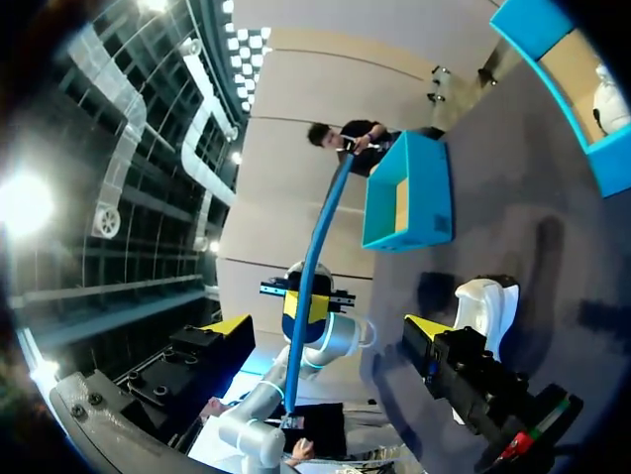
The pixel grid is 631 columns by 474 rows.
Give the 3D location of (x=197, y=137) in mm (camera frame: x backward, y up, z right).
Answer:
(-4146, 2461, -2947)

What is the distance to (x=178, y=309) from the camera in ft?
15.65

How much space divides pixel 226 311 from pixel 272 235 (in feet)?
3.05

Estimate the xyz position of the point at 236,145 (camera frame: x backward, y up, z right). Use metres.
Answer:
(-5.442, 2.702, -2.368)

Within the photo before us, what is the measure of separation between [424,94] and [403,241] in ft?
6.99

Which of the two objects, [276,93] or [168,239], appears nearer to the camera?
[276,93]

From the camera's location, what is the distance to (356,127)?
1543mm

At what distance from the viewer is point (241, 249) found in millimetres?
1750

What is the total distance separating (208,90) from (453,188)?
5680mm

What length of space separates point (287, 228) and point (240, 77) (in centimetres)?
482.5

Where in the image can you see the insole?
(479,308)

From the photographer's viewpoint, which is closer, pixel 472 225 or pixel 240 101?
pixel 472 225

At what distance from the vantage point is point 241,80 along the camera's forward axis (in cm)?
400.6

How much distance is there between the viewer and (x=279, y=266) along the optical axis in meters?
1.75

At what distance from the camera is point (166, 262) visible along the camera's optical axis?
443.9 centimetres

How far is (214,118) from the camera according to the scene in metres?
4.47

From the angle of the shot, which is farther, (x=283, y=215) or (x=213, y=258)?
(x=213, y=258)

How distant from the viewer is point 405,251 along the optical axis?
70.7 cm
